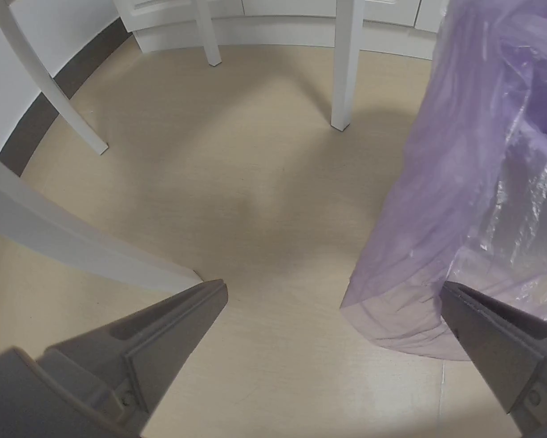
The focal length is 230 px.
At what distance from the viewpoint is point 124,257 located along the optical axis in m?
0.181

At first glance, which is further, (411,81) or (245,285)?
(411,81)

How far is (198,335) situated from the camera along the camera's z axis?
0.091m

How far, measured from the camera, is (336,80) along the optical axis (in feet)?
0.881

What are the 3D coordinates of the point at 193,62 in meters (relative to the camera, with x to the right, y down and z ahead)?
(-0.230, -0.394, 0.518)

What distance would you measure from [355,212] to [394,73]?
0.354 meters

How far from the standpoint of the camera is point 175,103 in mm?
456

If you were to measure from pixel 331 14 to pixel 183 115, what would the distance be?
391 mm

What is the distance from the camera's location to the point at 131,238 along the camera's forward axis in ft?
1.156

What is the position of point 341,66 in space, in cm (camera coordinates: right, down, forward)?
(8.1, -19.4, 24.4)

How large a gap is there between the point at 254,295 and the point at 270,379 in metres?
0.101

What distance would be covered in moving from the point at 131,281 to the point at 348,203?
0.881 ft

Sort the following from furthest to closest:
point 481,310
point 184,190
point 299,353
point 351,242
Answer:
point 184,190
point 351,242
point 299,353
point 481,310

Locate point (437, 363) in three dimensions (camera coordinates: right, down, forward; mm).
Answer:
(181, 186, 215)

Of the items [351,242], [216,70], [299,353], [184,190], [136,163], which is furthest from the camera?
[216,70]

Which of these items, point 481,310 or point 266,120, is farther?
point 266,120

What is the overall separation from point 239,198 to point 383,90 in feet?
1.149

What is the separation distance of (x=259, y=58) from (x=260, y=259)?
0.464 m

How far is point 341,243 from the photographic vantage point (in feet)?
0.958

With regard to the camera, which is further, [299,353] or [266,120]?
[266,120]

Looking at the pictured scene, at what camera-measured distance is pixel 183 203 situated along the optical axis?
1.172 ft

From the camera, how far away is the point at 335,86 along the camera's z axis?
0.279 metres

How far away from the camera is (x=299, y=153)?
0.352m
